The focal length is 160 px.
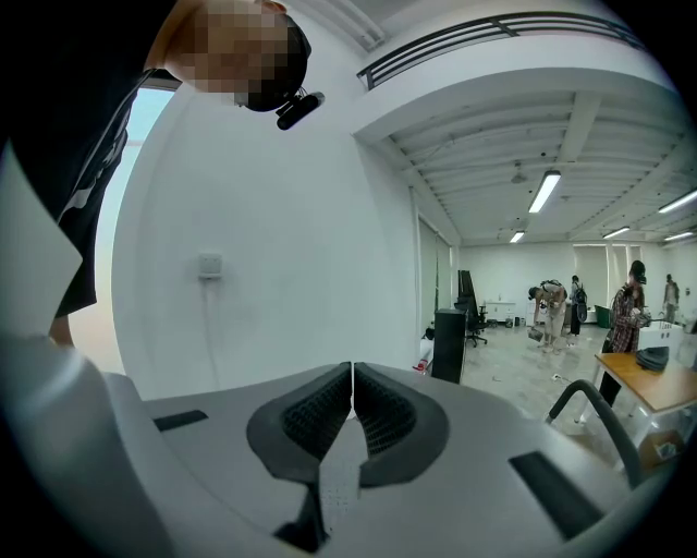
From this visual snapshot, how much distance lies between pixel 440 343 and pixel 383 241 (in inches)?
64.31

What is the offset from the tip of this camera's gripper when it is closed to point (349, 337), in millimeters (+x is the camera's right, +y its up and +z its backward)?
(-12, -311, -939)

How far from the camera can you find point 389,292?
1442mm

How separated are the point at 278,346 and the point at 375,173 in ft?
4.881

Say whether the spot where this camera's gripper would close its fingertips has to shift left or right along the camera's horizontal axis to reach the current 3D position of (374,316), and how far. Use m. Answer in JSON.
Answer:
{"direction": "right", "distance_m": 0.179}

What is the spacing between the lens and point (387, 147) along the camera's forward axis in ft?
4.208

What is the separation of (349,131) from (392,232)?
95.6 centimetres

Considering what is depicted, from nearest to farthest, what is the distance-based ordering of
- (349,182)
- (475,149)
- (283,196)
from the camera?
(283,196)
(349,182)
(475,149)

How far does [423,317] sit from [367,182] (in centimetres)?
247.6

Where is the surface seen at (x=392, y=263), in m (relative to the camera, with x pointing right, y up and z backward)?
(0.375, 0.170, -1.491)

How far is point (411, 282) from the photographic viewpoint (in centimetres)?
182.8

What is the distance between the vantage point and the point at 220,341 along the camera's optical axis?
51.4 centimetres

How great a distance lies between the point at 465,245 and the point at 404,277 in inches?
182.52

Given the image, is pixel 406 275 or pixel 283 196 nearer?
pixel 283 196

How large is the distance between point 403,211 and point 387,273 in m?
0.806

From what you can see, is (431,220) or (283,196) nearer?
(283,196)

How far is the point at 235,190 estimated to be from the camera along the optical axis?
0.547 meters

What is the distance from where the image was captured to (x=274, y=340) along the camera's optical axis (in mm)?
683

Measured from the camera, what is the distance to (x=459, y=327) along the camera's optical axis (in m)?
1.845

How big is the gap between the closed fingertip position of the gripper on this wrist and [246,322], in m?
0.656

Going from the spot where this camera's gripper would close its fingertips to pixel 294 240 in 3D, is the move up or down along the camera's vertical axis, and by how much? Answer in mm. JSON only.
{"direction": "up", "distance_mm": 254}

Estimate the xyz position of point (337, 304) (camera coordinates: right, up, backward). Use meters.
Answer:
(-0.089, -0.137, -0.971)

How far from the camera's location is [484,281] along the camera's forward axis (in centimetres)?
445.5

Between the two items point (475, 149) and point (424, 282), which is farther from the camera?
point (424, 282)

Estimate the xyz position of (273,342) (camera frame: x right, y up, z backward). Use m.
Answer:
(-0.352, -0.276, -0.679)

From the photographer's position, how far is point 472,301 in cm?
419.7

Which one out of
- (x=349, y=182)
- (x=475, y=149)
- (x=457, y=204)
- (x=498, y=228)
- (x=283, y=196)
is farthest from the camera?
(x=498, y=228)
